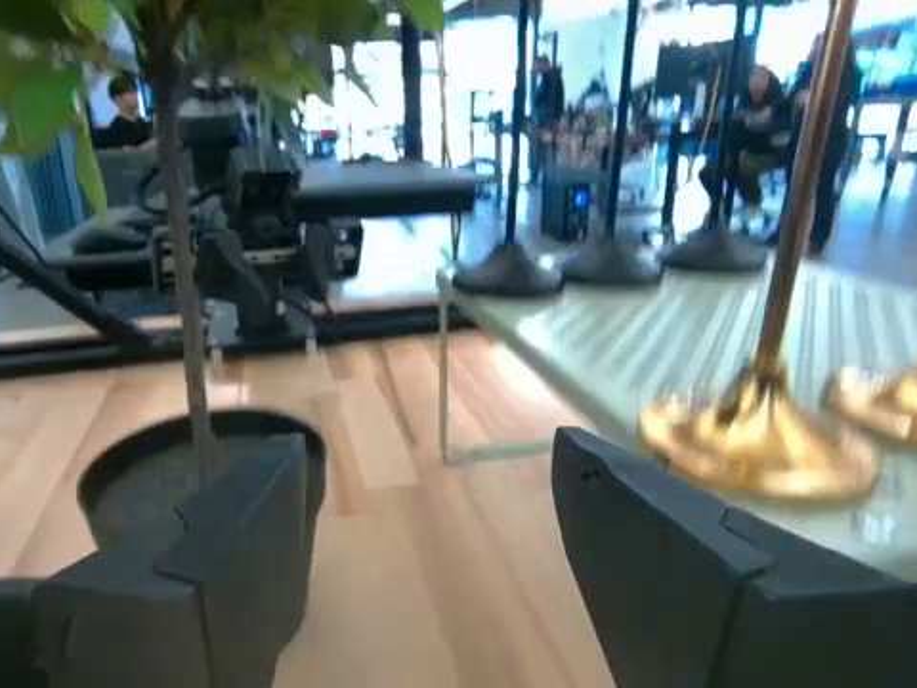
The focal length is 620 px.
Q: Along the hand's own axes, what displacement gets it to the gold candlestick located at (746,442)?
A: Right: 9.7 cm; down: 3.3 cm; forward: 6.3 cm
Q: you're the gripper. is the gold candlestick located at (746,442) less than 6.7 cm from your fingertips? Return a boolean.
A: False
